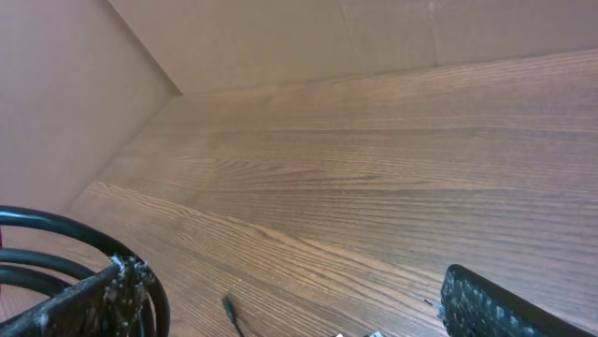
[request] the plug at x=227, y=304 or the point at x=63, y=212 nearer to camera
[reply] Closer: the plug at x=227, y=304
